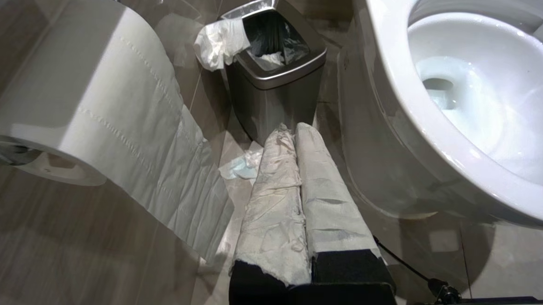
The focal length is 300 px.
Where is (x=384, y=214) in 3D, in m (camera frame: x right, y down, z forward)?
(0.284, 0.157, 0.767)

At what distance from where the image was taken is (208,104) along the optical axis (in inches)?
27.05

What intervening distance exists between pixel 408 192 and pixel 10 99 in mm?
682

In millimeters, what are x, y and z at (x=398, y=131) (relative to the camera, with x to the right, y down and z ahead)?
(181, -30, 435)

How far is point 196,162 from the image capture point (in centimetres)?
31.0

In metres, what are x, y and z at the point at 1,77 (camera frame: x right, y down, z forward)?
(-0.187, -0.052, 0.203)

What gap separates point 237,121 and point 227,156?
0.389ft

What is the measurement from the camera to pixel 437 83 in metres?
0.644

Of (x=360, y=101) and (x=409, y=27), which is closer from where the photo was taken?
(x=409, y=27)

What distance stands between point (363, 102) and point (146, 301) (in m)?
0.576

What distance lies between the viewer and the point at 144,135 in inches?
7.97

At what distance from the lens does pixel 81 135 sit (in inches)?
5.87

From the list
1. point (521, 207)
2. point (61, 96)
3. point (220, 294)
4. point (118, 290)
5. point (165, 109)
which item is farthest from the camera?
point (220, 294)

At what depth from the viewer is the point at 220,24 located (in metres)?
0.610

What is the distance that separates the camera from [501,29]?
0.555m

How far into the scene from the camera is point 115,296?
36.8 cm

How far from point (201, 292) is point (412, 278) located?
1.582ft

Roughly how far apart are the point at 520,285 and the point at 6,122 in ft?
3.073

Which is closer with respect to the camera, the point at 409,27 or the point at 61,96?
the point at 61,96

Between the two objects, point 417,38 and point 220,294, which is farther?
point 220,294

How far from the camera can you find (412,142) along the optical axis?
0.404m

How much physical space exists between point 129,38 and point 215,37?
0.447 m

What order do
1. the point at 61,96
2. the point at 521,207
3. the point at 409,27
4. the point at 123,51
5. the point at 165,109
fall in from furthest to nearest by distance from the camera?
1. the point at 409,27
2. the point at 521,207
3. the point at 165,109
4. the point at 123,51
5. the point at 61,96
